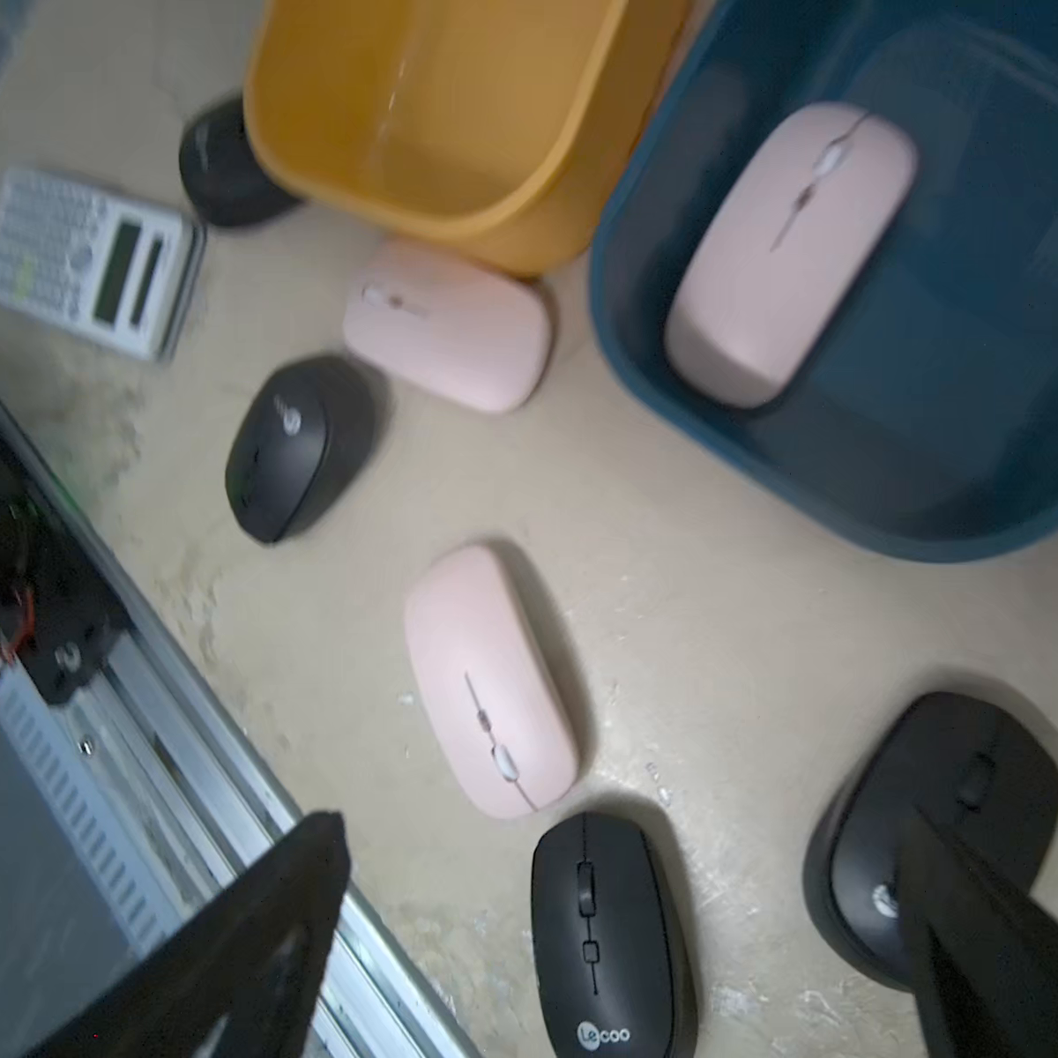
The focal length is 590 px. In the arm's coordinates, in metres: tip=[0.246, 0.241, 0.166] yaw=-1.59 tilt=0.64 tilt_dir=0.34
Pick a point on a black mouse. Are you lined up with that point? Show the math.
Black mouse: at (964, 778)
Spot straight below the gripper: (718, 711)
Offset right in the picture ≈ 0.082 m
Offset up in the picture ≈ -0.012 m
Picture right, in the arm's axes = (cos(yaw), sin(yaw)) = (cos(-1.59), sin(-1.59)) = (-0.019, -1.000)
Picture up, in the arm's axes = (-sin(yaw), cos(yaw)) = (1.000, -0.019)
Move = offset right · picture right + offset up · picture up = 0.082 · (-0.019, -1.000) + (-0.012) · (1.000, -0.019) = (-0.014, -0.082) m
New position = tip + move = (0.246, 0.241) + (-0.014, -0.082) = (0.232, 0.159) m
Length of the move = √((-0.014)² + (-0.082)²) = 0.083 m
Lined up (within 0.02 m)? 0.083 ≥ 0.02, so no
